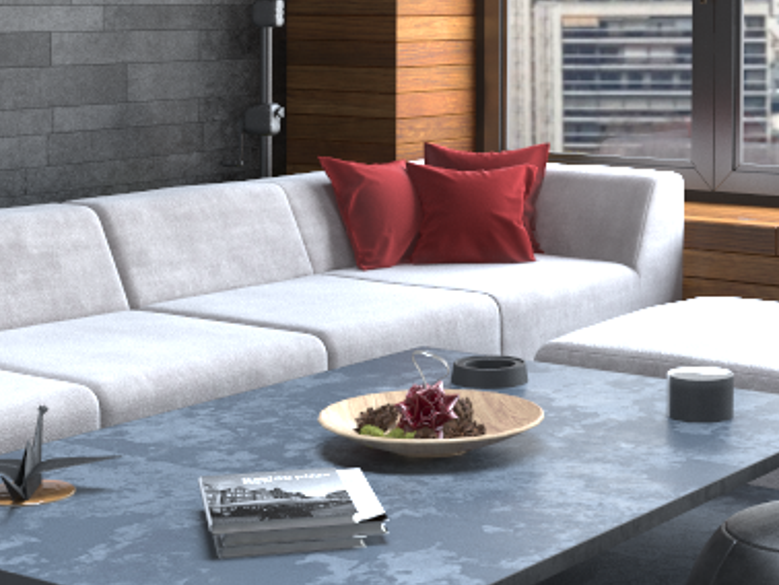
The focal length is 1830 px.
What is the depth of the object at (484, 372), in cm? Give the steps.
Edges: (451, 372), (527, 372)
True size ≈ 15.8 cm
Size in pixels = 527 - 451 = 76 px
Depth = focal length * true size / size in pixels = 1830 * 15.8 / 76 = 380.4 cm
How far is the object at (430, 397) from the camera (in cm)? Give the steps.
Edges: (423, 352), (423, 438)
True size ≈ 15.2 cm
Size in pixels = 438 - 352 = 86 px
Depth = focal length * true size / size in pixels = 1830 * 15.2 / 86 = 323.4 cm
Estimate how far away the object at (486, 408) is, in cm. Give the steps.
Edges: (319, 423), (543, 419)
True size ≈ 39.5 cm
Size in pixels = sqrt((543 - 319)^2 + (423 - 419)^2) = 224 px
Depth = focal length * true size / size in pixels = 1830 * 39.5 / 224 = 322.7 cm
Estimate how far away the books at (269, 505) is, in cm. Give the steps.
Edges: (204, 510), (355, 499)
True size ≈ 22.5 cm
Size in pixels = sqrt((355 - 204)^2 + (510 - 499)^2) = 151 px
Depth = focal length * true size / size in pixels = 1830 * 22.5 / 151 = 272.7 cm
